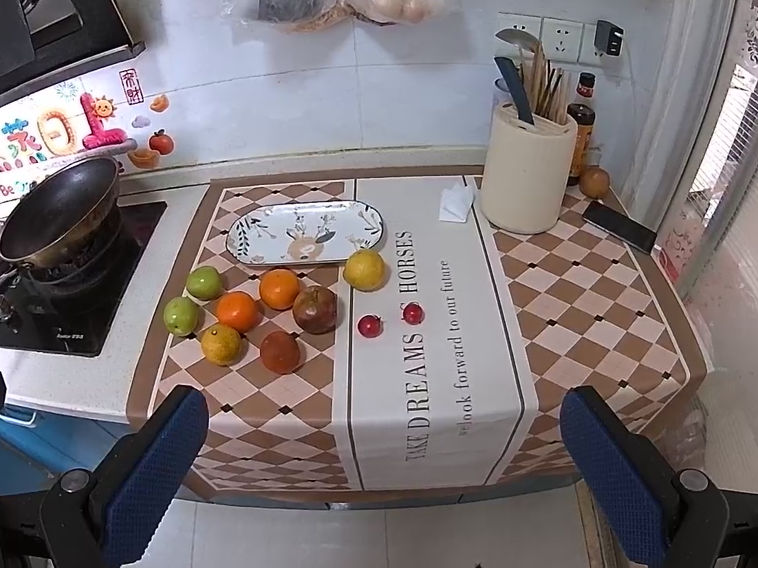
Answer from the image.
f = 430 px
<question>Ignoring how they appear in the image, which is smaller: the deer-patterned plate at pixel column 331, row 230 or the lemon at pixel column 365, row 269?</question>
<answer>The lemon.</answer>
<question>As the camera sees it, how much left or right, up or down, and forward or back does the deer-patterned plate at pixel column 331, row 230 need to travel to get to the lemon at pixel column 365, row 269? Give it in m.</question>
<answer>Right 0.067 m; down 0.070 m; back 0.126 m.</answer>
